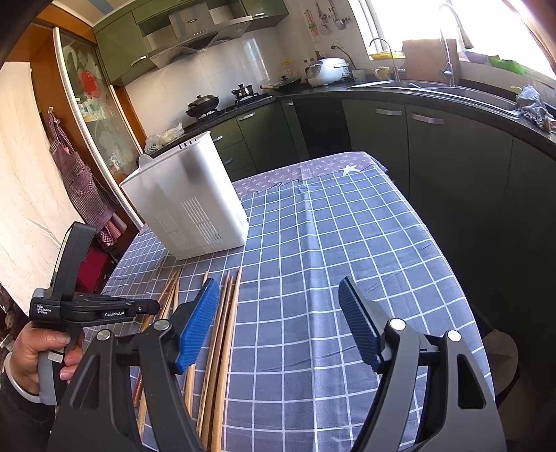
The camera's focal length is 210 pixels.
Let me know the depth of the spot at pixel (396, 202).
Estimated at 26.4cm.

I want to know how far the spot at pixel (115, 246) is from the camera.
Around 123.0cm.

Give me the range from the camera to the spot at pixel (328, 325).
Close to 17.5cm.

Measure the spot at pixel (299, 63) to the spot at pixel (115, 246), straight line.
The distance is about 228.0cm.

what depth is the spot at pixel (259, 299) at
Close to 22.3cm.

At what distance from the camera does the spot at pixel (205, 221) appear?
About 27.0cm from the camera.

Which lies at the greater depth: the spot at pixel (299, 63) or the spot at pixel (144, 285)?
The spot at pixel (299, 63), by depth.

